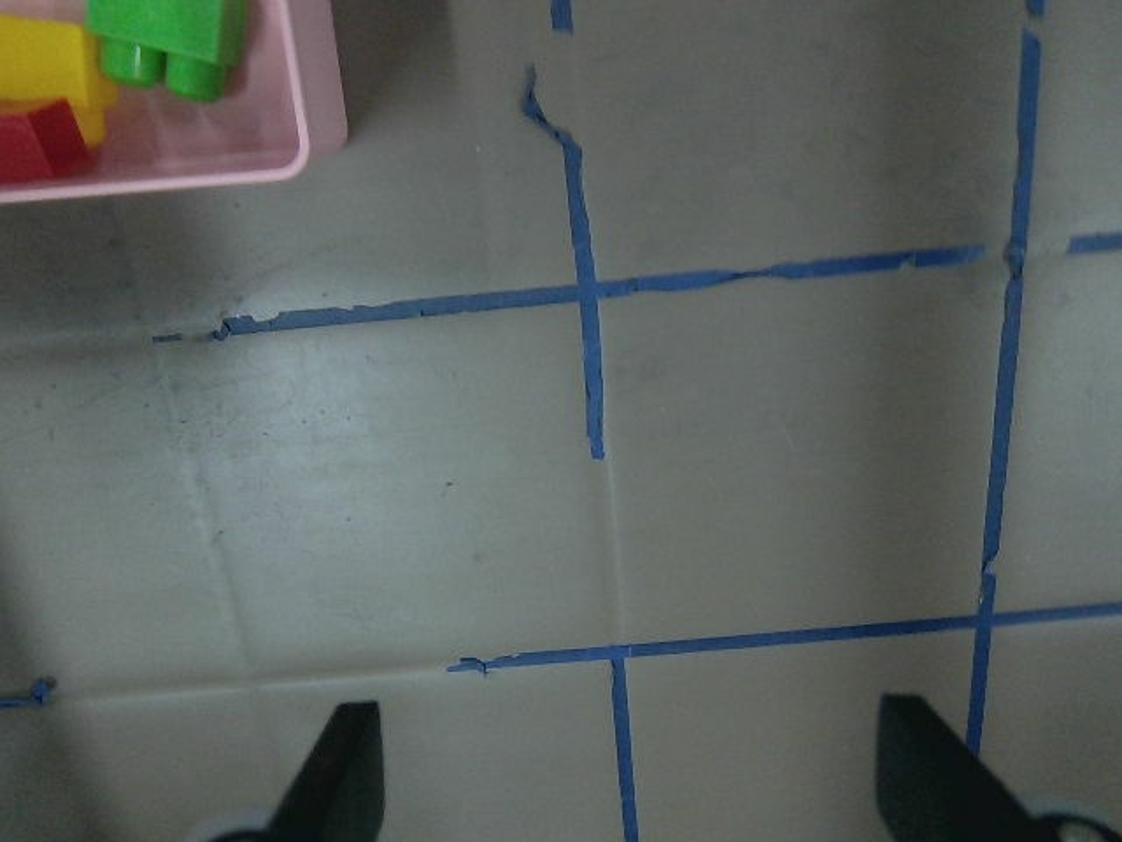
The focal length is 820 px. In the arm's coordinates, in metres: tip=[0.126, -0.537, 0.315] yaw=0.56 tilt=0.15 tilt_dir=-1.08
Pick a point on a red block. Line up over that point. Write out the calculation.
Red block: at (41, 139)
Spot straight below the gripper: (590, 375)
Gap right in the image ~ -0.258 m
Gap up in the image ~ 0.133 m
Image right, in the arm's axes = (cos(yaw), sin(yaw)) = (cos(0.56), sin(0.56)) = (0.847, 0.531)
Image up, in the arm's axes = (-sin(yaw), cos(yaw)) = (-0.531, 0.847)
Move = gap right * image right + gap up * image up = -0.258 * (0.847, 0.531) + 0.133 * (-0.531, 0.847) = (-0.289, -0.024) m
Target = tip + move = (0.126, -0.537) + (-0.289, -0.024) = (-0.163, -0.561) m
Length of the move = sqrt((-0.289)**2 + (-0.024)**2) = 0.290 m
Lined up already (within 0.02 m)? 0.290 >= 0.02, so no
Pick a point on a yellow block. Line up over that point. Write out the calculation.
Yellow block: at (48, 57)
Spot straight below the gripper: (590, 375)
Gap right in the image ~ -0.260 m
Gap up in the image ~ 0.173 m
Image right, in the arm's axes = (cos(yaw), sin(yaw)) = (cos(0.56), sin(0.56)) = (0.847, 0.531)
Image up, in the arm's axes = (-sin(yaw), cos(yaw)) = (-0.531, 0.847)
Move = gap right * image right + gap up * image up = -0.260 * (0.847, 0.531) + 0.173 * (-0.531, 0.847) = (-0.312, 0.008) m
Target = tip + move = (0.126, -0.537) + (-0.312, 0.008) = (-0.186, -0.529) m
Length of the move = sqrt((-0.312)**2 + 0.008**2) = 0.312 m
Lined up already (within 0.02 m)? 0.312 >= 0.02, so no
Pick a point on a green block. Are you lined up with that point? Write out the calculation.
Green block: at (181, 42)
Spot straight below the gripper: (590, 375)
Gap right in the image ~ -0.193 m
Gap up in the image ~ 0.176 m
Image right, in the arm's axes = (cos(yaw), sin(yaw)) = (cos(0.56), sin(0.56)) = (0.847, 0.531)
Image up, in the arm's axes = (-sin(yaw), cos(yaw)) = (-0.531, 0.847)
Move = gap right * image right + gap up * image up = -0.193 * (0.847, 0.531) + 0.176 * (-0.531, 0.847) = (-0.257, 0.047) m
Target = tip + move = (0.126, -0.537) + (-0.257, 0.047) = (-0.131, -0.490) m
Length of the move = sqrt((-0.257)**2 + 0.047**2) = 0.261 m
Lined up (within 0.02 m)? 0.261 >= 0.02, so no
